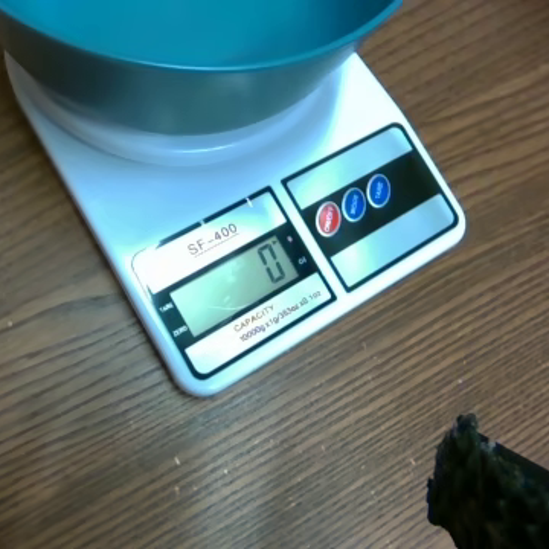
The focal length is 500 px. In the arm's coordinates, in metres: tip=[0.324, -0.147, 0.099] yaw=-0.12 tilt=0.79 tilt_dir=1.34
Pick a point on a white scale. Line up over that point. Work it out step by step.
White scale: pixel (266, 220)
Going straight down, the gripper lands at: (176, 447)
Error right in the image ≈ 0.034 m
Error up in the image ≈ 0.090 m
Image right, in the arm's axes = (cos(yaw), sin(yaw)) = (cos(-0.12), sin(-0.12)) = (0.993, -0.120)
Image up, in the arm's axes = (-sin(yaw), cos(yaw)) = (0.120, 0.993)
Move = error right × image right + error up × image up = 0.034 × (0.993, -0.120) + 0.090 × (0.120, 0.993) = (0.045, 0.085) m
Goal = tip + move = (0.324, -0.147) + (0.045, 0.085) = (0.369, -0.062) m
Distance to move = √(0.045² + 0.085²) = 0.096 m
Lined up to begin with (within 0.02 m)? 0.096 ≥ 0.02, so no
